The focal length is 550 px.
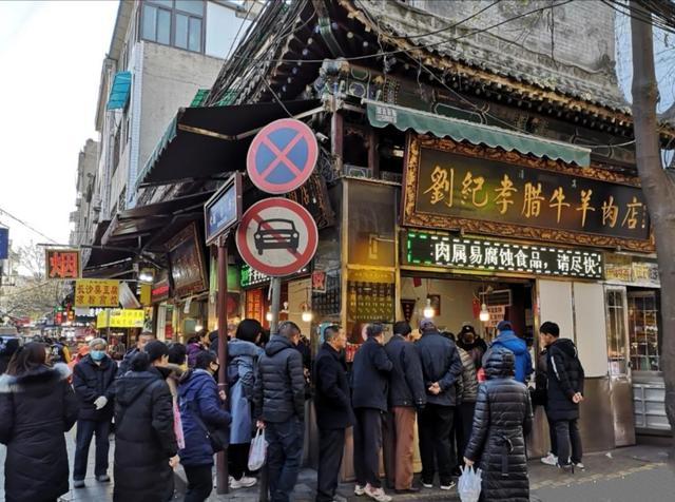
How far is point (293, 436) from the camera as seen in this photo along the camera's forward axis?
5477 mm

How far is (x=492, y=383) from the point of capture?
15.3ft

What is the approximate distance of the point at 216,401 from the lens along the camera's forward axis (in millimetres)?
4926

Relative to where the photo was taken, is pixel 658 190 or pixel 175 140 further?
pixel 175 140

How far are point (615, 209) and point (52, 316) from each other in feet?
193

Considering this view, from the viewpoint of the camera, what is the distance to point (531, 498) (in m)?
6.34

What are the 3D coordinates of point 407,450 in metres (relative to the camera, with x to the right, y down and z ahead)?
(0.82, 2.35, 6.43)

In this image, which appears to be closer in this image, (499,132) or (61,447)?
(61,447)

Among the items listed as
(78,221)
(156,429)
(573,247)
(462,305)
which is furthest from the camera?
(78,221)

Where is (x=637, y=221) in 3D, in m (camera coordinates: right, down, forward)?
(5.46, -0.53, 9.96)

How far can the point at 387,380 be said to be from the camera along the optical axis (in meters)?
6.46

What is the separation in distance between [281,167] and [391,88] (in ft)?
10.2

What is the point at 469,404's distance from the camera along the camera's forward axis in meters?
7.10

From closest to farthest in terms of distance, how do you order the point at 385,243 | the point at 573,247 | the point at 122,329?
1. the point at 385,243
2. the point at 573,247
3. the point at 122,329

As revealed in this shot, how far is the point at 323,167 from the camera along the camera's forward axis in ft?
25.3

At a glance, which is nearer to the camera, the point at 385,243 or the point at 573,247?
the point at 385,243

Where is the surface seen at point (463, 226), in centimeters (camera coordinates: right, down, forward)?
(188, -37, 817)

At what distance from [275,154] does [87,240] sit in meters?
42.0

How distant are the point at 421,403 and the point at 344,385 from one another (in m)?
1.08

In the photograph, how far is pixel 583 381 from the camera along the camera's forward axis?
8.30 meters

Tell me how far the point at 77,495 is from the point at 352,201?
4.95 m

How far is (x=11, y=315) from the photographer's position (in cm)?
5184

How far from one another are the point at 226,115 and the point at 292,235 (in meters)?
2.73
